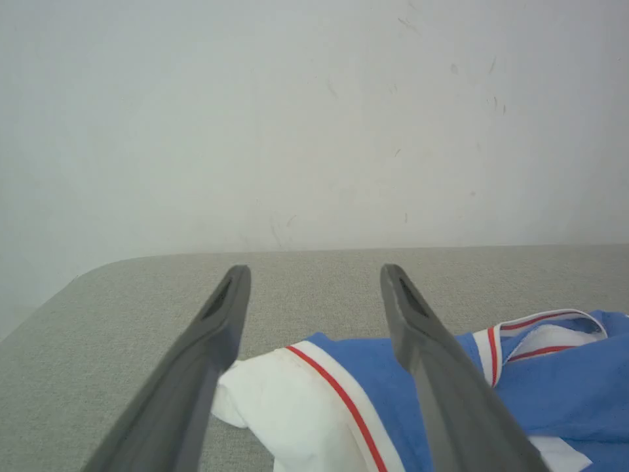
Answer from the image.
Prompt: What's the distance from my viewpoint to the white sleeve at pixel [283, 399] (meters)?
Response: 0.205 m

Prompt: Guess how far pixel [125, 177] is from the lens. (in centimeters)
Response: 61.0 cm

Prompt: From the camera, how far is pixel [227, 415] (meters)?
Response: 0.234 m

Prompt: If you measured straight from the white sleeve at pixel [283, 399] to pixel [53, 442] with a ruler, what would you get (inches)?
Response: 7.1 in

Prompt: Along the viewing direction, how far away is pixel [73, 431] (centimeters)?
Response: 24.1 cm

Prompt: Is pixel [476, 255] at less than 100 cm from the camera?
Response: yes

